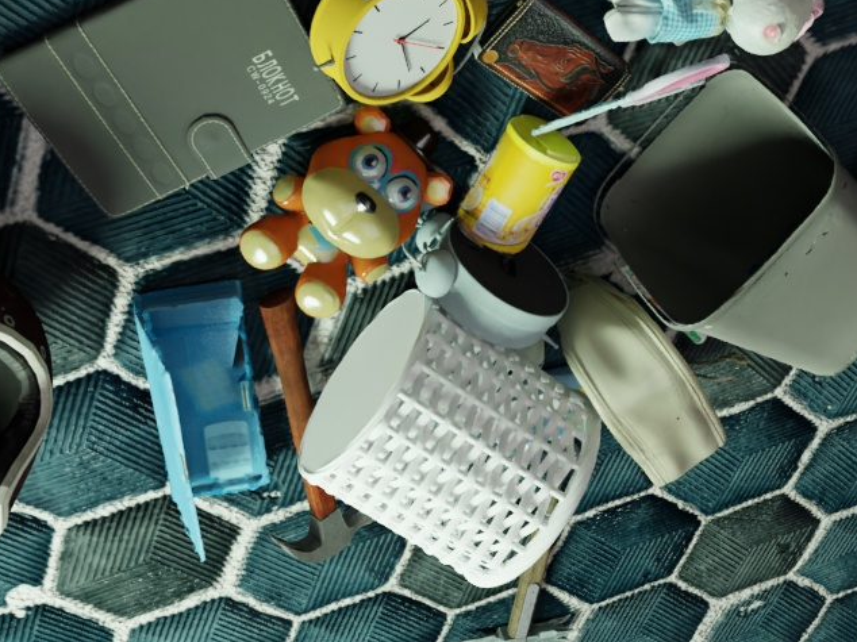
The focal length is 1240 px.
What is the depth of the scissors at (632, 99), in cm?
102.4
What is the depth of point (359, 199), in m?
0.938
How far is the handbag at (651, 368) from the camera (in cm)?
113.3
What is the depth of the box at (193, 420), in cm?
105.9
